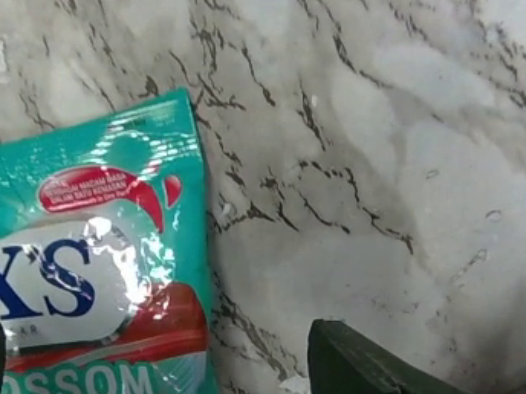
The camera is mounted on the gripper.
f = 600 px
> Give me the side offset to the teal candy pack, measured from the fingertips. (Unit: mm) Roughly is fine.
left: 24
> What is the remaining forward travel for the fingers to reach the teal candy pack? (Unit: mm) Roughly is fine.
23
